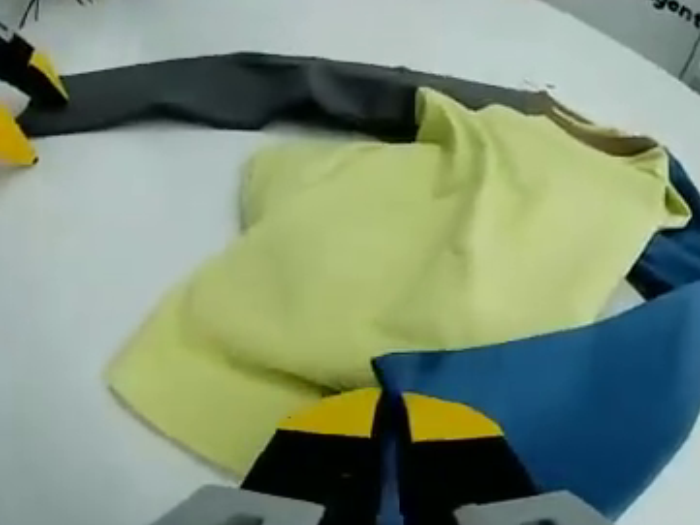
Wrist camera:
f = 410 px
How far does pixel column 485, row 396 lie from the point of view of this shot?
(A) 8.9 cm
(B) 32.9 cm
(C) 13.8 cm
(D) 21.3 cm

(C)

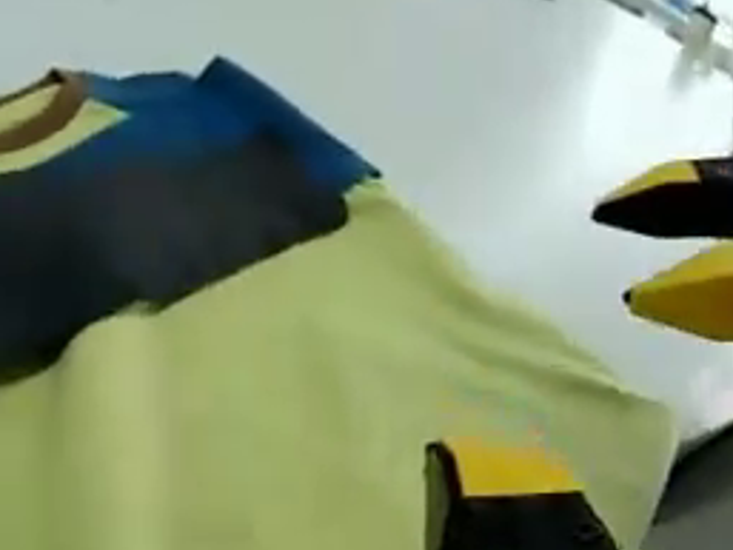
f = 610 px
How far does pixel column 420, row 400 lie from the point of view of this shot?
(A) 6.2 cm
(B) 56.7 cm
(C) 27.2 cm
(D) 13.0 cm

(C)

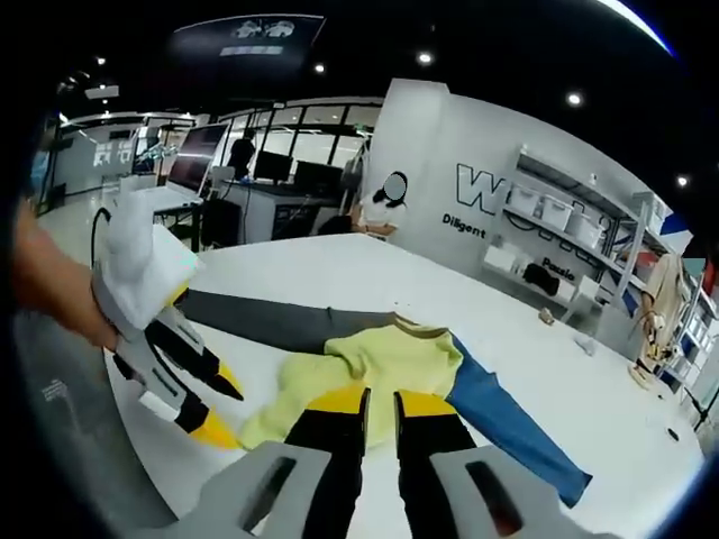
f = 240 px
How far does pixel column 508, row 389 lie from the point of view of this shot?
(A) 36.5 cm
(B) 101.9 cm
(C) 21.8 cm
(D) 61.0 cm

(A)

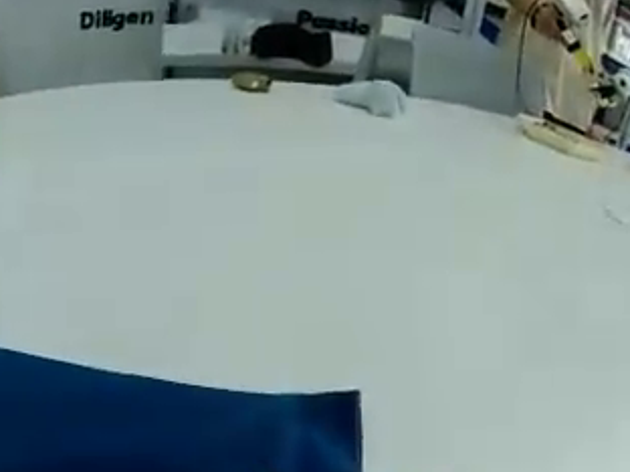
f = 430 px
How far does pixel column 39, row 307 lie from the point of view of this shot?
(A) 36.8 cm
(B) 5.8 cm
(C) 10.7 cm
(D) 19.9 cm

(D)

